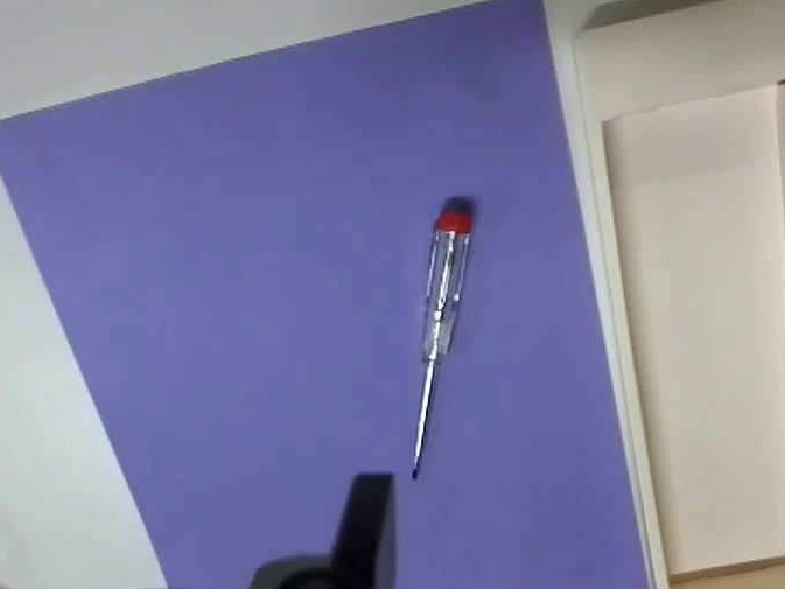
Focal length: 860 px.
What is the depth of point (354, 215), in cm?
40.3
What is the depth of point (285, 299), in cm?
41.8
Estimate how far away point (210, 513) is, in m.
0.461
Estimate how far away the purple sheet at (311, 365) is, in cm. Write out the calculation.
Real size ≈ 25.7 cm
Edges: (101, 414), (594, 300)
Size in the image = √((594 - 101)² + (414 - 300)²) = 506 px
Distance from the camera = focal length × real size / size in the image = 860 × 25.7 / 506 = 43.7 cm
